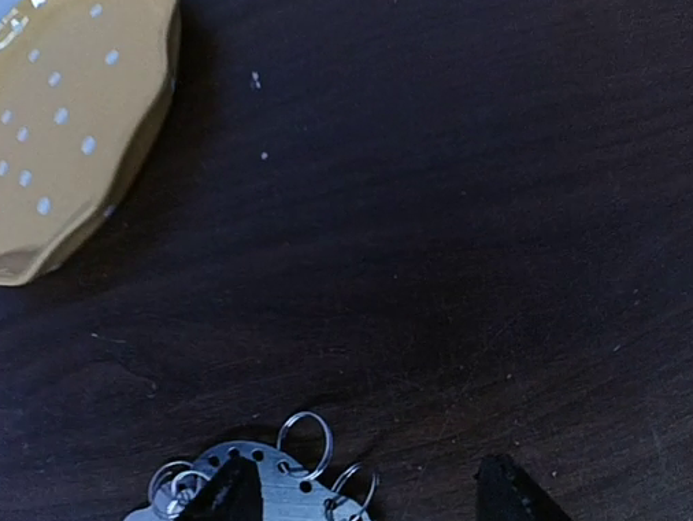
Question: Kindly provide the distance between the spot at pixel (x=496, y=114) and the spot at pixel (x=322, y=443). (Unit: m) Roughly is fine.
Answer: Roughly 0.13 metres.

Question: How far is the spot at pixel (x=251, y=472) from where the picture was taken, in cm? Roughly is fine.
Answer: Roughly 9 centimetres.

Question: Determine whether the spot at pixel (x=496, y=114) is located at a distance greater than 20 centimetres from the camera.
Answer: No.

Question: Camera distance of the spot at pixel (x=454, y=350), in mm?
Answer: Roughly 141 millimetres.

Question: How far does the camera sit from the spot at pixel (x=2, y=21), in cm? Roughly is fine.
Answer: Roughly 21 centimetres.

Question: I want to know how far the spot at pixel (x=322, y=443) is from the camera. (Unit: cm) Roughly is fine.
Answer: Roughly 14 centimetres.

